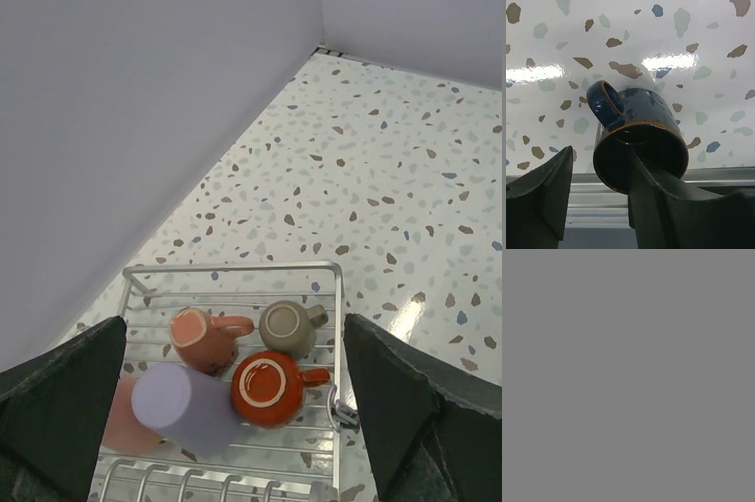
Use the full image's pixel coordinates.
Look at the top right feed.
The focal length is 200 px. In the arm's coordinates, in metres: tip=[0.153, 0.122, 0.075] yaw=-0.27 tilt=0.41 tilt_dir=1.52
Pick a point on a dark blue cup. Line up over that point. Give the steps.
Dark blue cup: pixel (641, 140)
Spot straight below the gripper: (599, 152)
Gap right in the image ≈ 0.033 m
Gap up in the image ≈ -0.004 m
Image right, in the arm's axes = (cos(yaw), sin(yaw)) = (cos(-0.27), sin(-0.27)) = (0.964, -0.267)
Image up, in the arm's axes = (-sin(yaw), cos(yaw)) = (0.267, 0.964)
Move = gap right × image right + gap up × image up = 0.033 × (0.964, -0.267) + (-0.004) × (0.267, 0.964) = (0.031, -0.013) m
Target = tip + move = (0.153, 0.122) + (0.031, -0.013) = (0.184, 0.109) m
Length of the move = √(0.031² + (-0.013)²) = 0.034 m
Lined up to begin with (within 0.02 m)? 0.034 ≥ 0.02, so no
